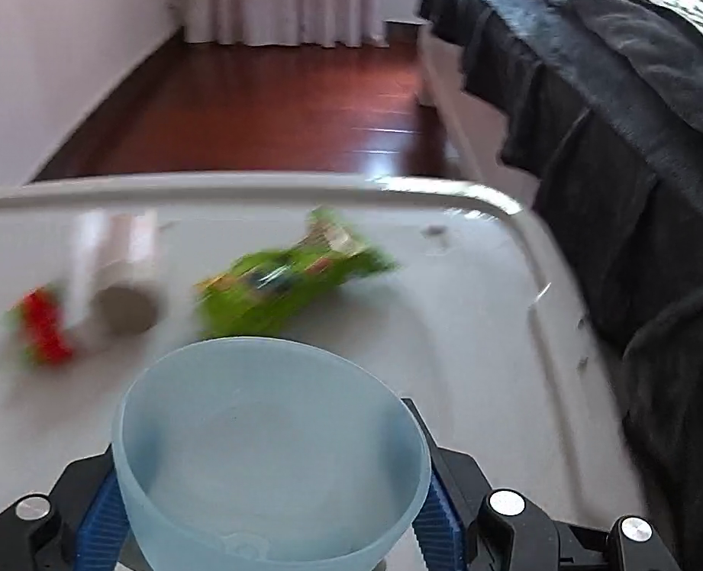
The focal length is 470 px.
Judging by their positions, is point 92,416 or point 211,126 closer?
point 92,416

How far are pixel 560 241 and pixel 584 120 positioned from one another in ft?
0.38

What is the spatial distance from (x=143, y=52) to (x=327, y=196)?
56.70 inches

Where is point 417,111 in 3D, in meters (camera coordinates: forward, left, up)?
(1.393, -0.218, 0.540)

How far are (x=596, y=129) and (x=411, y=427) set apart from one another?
37.2 centimetres

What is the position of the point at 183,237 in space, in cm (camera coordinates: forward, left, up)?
(36.0, 13.4, 3.9)

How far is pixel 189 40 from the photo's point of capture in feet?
5.63

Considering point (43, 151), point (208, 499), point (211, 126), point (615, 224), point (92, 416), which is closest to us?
point (208, 499)

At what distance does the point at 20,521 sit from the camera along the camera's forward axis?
59 millimetres

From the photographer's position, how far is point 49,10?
819 mm

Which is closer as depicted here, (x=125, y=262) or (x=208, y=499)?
(x=208, y=499)

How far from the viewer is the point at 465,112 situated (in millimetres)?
906

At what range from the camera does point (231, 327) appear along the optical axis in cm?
26.9

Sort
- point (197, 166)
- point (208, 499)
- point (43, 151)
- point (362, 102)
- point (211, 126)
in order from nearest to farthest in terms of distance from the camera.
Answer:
point (208, 499) → point (43, 151) → point (197, 166) → point (211, 126) → point (362, 102)

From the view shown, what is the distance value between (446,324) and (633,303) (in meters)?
0.15

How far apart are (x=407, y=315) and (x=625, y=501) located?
0.630 ft

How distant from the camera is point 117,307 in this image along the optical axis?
0.882ft

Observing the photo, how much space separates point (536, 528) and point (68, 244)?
1.296ft

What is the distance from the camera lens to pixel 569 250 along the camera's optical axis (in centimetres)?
40.3

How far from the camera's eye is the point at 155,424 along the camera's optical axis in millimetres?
99

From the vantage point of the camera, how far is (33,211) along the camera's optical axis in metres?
0.38

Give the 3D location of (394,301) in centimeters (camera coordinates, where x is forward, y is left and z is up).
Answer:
(33.0, -3.0, -1.1)
